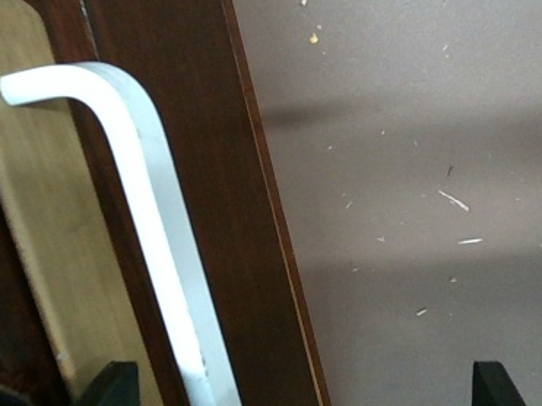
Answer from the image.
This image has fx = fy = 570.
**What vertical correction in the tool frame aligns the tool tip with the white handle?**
up 7.7 centimeters

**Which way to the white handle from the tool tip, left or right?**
left

